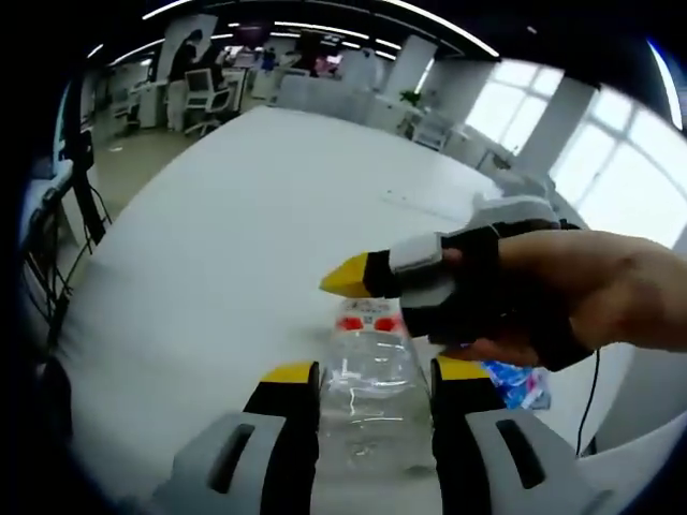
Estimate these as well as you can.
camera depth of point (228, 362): 6.2 inches
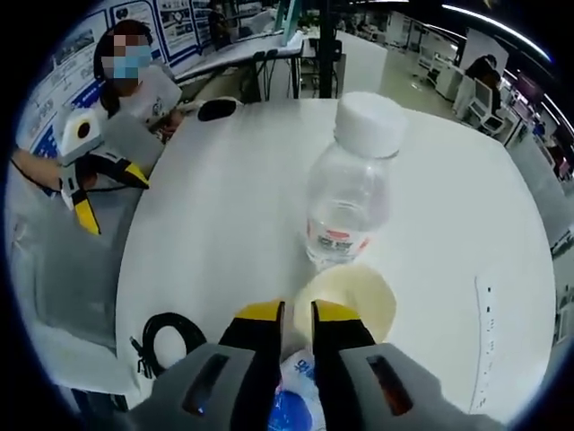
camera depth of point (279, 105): 15.1 inches
